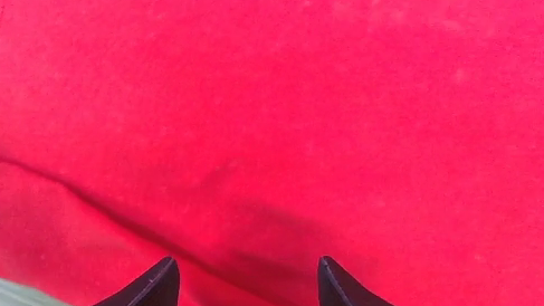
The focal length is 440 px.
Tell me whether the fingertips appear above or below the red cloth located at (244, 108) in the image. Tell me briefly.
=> The fingertips appear below the red cloth located at (244, 108) in the image.
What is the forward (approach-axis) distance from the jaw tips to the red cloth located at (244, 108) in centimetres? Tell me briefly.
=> Estimated 5.4 cm.
